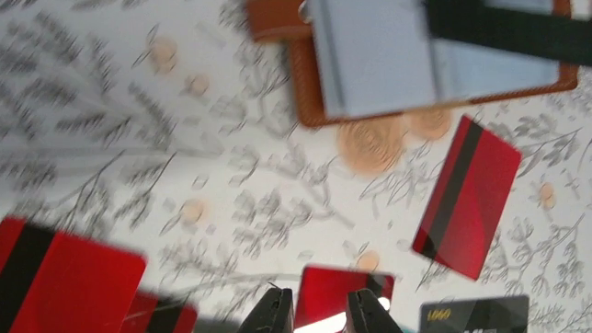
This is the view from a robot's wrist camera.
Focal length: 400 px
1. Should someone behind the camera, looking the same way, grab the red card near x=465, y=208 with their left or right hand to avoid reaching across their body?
right
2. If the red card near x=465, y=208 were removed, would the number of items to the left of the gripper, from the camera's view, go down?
no
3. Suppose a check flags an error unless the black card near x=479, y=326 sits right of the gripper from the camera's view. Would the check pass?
yes
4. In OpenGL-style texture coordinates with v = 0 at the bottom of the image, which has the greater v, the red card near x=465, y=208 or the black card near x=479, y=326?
the red card
